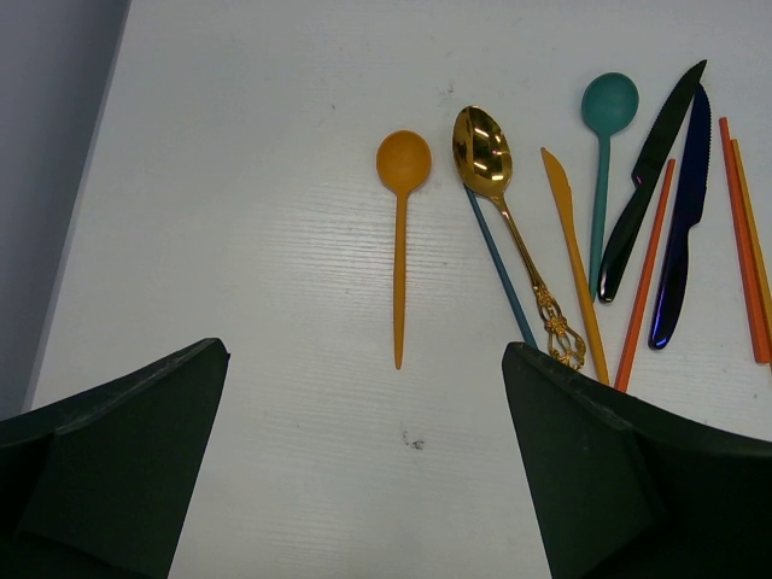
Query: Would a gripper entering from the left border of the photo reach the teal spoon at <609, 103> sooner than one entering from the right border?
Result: no
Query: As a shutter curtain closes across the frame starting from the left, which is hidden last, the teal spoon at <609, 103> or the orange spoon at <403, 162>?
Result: the teal spoon
